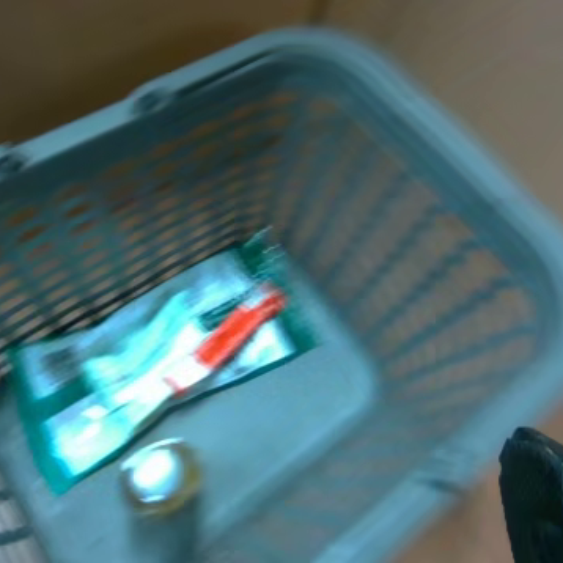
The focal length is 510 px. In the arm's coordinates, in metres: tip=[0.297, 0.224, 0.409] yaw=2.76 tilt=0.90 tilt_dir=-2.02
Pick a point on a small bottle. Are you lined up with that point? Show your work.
Small bottle: at (162, 466)
Spot straight below the gripper: (192, 506)
Offset right in the picture ≈ -0.026 m
Offset up in the picture ≈ 0.026 m
Picture right, in the arm's axes = (cos(yaw), sin(yaw)) = (cos(2.76), sin(2.76)) = (-0.928, 0.372)
Picture up, in the arm's axes = (-sin(yaw), cos(yaw)) = (-0.372, -0.928)
Move = offset right × picture right + offset up × picture up = -0.026 × (-0.928, 0.372) + 0.026 × (-0.372, -0.928) = (0.014, -0.034) m
Goal = tip + move = (0.297, 0.224) + (0.014, -0.034) = (0.311, 0.190) m
Distance to move = √(0.014² + (-0.034)²) = 0.037 m
Lined up (within 0.02 m)? 0.037 ≥ 0.02, so no
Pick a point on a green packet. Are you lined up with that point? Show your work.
Green packet: at (93, 390)
Spot straight below the gripper: (192, 506)
Offset right in the picture ≈ -0.095 m
Offset up in the picture ≈ 0.094 m
Picture right, in the arm's axes = (cos(yaw), sin(yaw)) = (cos(2.76), sin(2.76)) = (-0.928, 0.372)
Picture up, in the arm's axes = (-sin(yaw), cos(yaw)) = (-0.372, -0.928)
Move = offset right × picture right + offset up × picture up = -0.095 × (-0.928, 0.372) + 0.094 × (-0.372, -0.928) = (0.053, -0.123) m
Goal = tip + move = (0.297, 0.224) + (0.053, -0.123) = (0.350, 0.101) m
Distance to move = √(0.053² + (-0.123)²) = 0.134 m
Lined up (within 0.02 m)? 0.134 ≥ 0.02, so no
